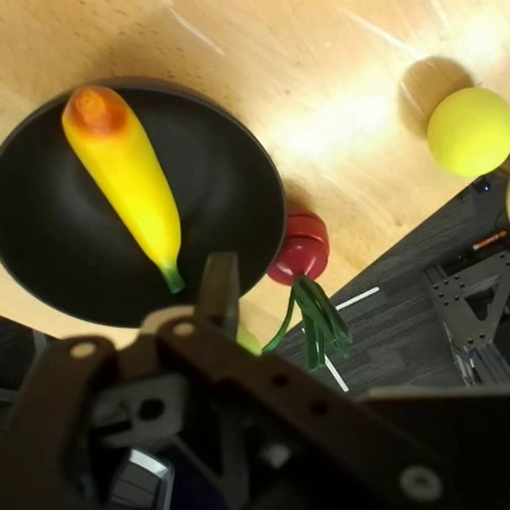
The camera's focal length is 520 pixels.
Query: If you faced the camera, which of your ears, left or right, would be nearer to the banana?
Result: right
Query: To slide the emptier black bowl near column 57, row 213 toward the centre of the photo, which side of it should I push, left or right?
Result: left
